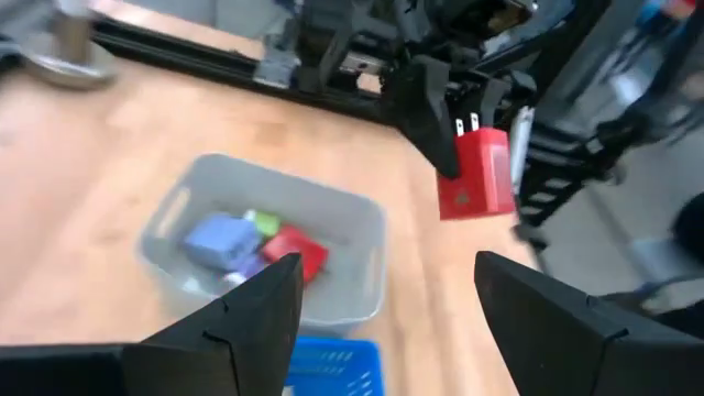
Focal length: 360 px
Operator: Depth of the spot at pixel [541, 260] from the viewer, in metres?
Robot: approx. 0.511 metres
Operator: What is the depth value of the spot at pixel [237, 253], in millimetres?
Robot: approx. 333 millimetres
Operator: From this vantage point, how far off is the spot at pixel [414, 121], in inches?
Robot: approx. 10.1 inches
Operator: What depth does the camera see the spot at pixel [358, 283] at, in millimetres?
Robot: approx. 382 millimetres
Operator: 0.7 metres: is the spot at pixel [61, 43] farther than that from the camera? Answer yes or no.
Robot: no
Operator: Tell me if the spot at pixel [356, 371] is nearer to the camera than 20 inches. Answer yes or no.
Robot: yes
